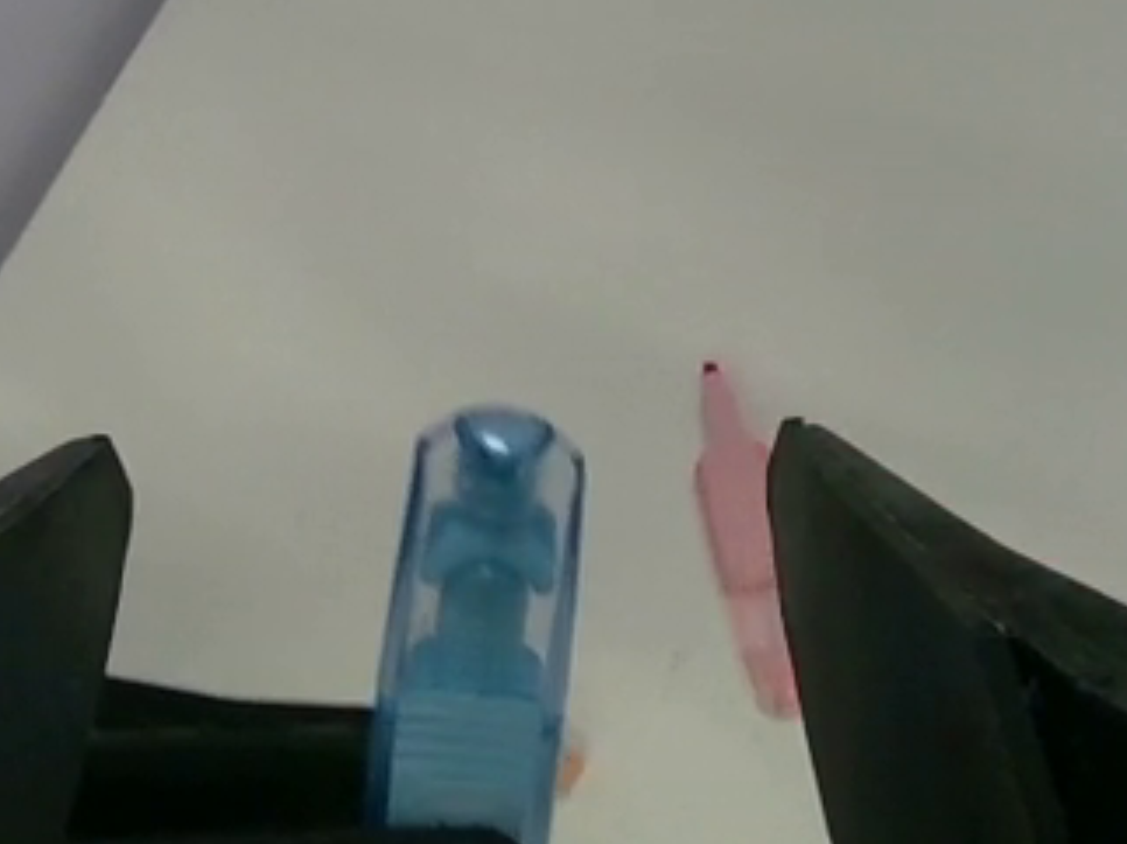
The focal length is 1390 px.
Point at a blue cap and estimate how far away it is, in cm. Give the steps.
Pixel: (474, 670)
Edges: (457, 825), (506, 411)
Size in the image = √((506 - 457)² + (825 - 411)²) = 417 px
Physical size ≈ 5.5 cm
Distance from the camera = focal length × physical size / size in the image = 1390 × 5.5 / 417 = 18.3 cm
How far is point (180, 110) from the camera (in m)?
0.679
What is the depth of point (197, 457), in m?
0.576
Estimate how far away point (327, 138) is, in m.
0.616
